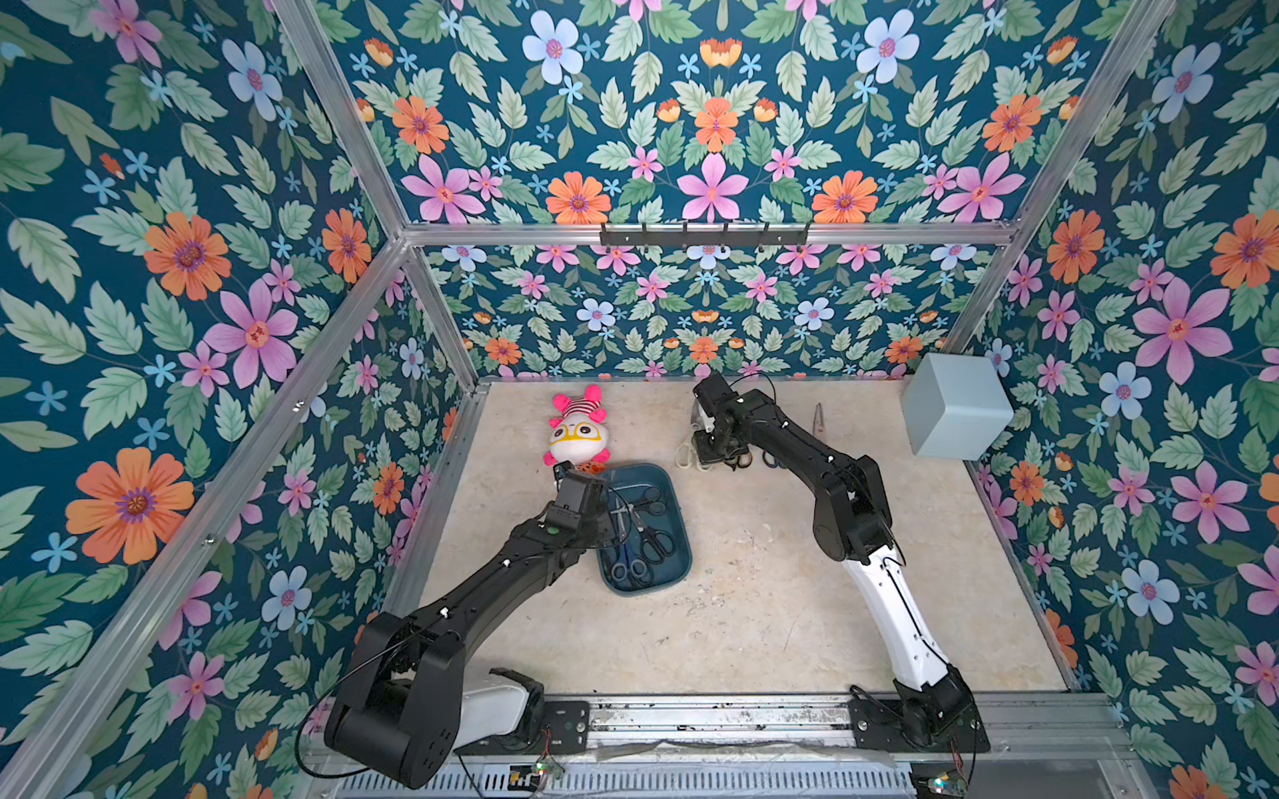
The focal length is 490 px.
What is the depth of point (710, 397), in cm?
87.6
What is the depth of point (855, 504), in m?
0.69
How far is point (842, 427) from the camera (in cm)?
113.2
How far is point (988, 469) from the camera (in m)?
1.08
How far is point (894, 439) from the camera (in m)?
1.12
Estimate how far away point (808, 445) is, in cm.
70.8
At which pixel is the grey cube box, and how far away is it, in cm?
(954, 406), 96.7 cm
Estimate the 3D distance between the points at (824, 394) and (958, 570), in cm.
49.2
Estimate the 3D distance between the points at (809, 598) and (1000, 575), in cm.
36.9
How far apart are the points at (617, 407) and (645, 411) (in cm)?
7.1
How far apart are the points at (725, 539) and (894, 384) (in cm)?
62.8
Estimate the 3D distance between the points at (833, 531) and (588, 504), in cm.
34.2
